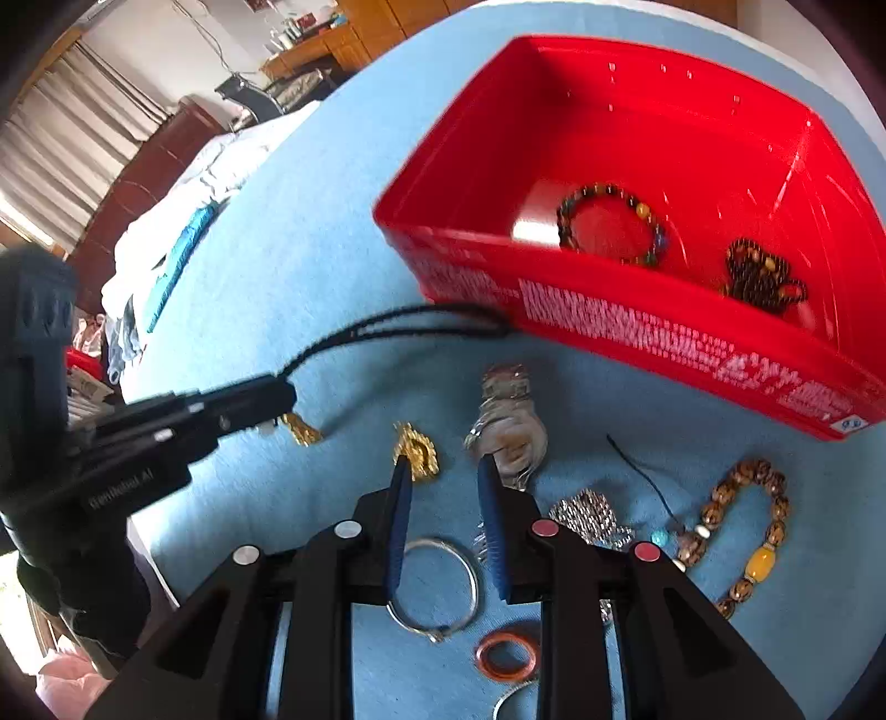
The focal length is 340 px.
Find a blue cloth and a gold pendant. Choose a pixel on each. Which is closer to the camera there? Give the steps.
Blue cloth: pixel (297, 261), depth ≈ 23.4 cm
Gold pendant: pixel (416, 446), depth ≈ 15.4 cm
Comparison: 15.4 < 23.4
Closer: gold pendant
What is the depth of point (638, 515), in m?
0.12
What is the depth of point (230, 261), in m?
0.28
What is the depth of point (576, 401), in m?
0.14
